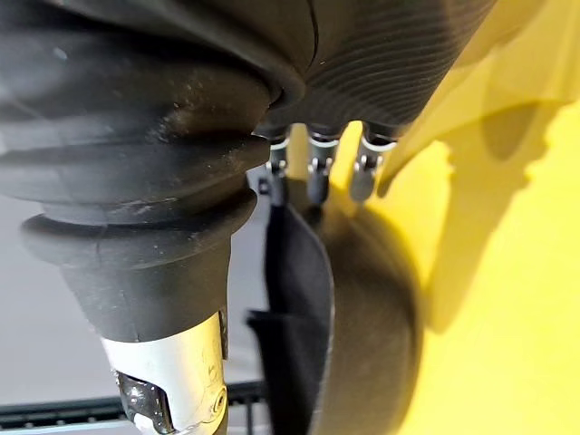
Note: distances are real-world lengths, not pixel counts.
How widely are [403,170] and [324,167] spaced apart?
0.290ft

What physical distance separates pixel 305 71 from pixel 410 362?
7.63 inches

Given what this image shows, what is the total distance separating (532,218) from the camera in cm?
15.8

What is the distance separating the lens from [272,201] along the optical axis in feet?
0.612

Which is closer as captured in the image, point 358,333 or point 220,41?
point 220,41

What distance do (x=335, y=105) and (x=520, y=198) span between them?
143mm

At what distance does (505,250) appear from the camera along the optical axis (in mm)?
168

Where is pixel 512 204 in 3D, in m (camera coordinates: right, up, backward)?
(0.138, 0.015, -0.165)

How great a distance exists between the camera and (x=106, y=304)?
63mm

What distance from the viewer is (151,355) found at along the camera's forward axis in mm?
71

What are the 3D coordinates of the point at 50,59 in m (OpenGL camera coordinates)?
(-0.032, 0.023, -0.037)

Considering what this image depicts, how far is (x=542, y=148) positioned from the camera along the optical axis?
0.154 m

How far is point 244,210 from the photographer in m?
0.068

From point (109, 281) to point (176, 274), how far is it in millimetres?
14

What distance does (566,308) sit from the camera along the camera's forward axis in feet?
0.477

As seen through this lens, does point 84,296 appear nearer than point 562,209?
Yes

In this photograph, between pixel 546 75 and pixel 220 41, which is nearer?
pixel 220 41

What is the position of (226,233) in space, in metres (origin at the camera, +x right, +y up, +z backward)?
(-0.013, -0.001, -0.063)

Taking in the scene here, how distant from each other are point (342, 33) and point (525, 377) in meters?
0.204

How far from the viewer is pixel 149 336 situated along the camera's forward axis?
6.9 centimetres

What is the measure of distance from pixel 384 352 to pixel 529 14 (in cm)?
21.1
